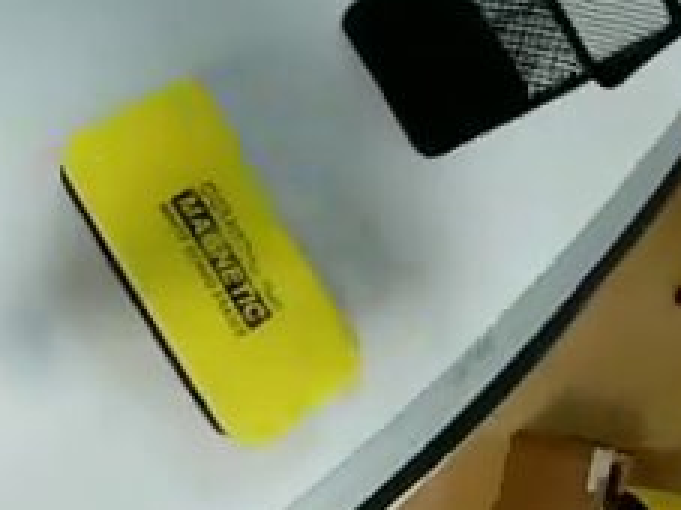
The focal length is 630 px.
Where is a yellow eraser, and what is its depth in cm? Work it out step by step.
Position in the image: (235, 304)
Opposite edges: (122, 113), (301, 414)
Span in pixels = √((301 − 122)² + (414 − 113)²) = 350 px
Real span ≈ 10.6 cm
Distance = focal length × real span / span in pixels = 630 × 10.6 / 350 = 19.1 cm
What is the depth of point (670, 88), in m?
0.326
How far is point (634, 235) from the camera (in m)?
0.289
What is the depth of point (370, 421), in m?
0.221
